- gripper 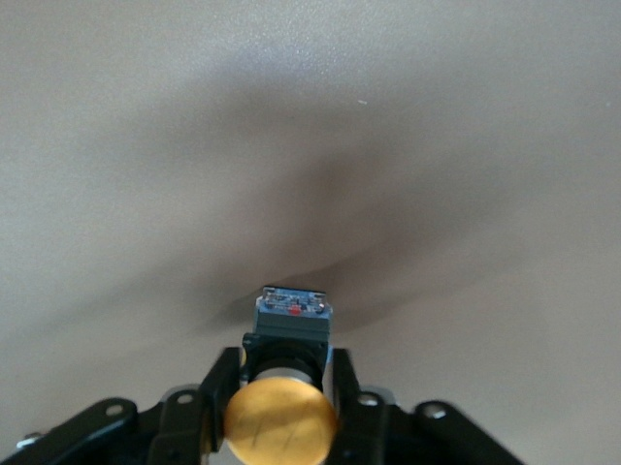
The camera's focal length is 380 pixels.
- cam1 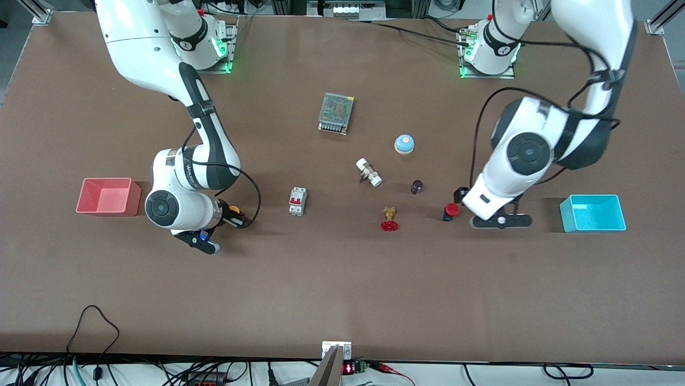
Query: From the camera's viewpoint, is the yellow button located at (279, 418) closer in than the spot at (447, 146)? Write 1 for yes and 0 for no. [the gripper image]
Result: 1
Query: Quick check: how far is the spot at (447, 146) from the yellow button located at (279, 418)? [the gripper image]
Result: Best guess: 13.2 centimetres.
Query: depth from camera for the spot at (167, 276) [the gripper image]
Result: Depth: 18.9 centimetres.
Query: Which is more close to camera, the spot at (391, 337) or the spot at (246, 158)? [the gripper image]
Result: The spot at (246, 158) is in front.
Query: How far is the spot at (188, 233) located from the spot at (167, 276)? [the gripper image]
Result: About 2.7 centimetres, straight-line.
